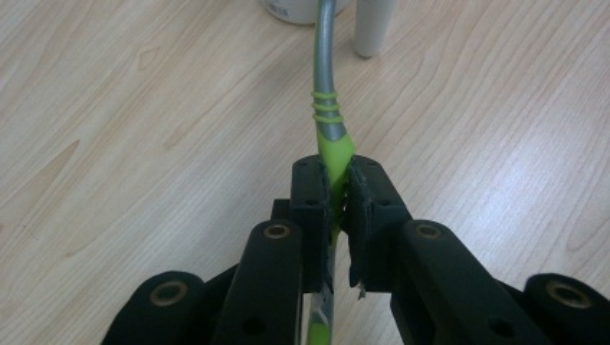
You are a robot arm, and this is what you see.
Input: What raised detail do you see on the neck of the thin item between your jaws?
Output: It has a few raised green ridges running around it.
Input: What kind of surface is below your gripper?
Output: A light wood-grain surface
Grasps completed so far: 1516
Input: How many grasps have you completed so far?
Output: 1516 grasps
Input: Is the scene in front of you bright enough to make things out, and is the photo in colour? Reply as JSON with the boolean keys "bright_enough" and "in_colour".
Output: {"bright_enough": true, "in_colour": true}
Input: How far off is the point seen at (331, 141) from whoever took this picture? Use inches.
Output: ~4.0 inches
